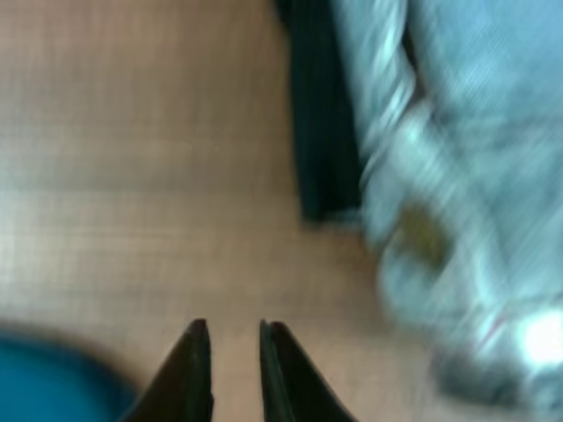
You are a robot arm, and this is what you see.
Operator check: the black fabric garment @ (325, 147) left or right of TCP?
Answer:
right
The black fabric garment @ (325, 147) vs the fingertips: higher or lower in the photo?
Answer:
higher
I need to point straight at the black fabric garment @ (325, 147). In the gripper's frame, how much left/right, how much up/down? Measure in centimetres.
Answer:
2.6 cm right; 2.1 cm up
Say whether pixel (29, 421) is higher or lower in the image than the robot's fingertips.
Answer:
lower
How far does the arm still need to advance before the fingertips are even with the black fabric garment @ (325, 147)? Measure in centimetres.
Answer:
~6.2 cm
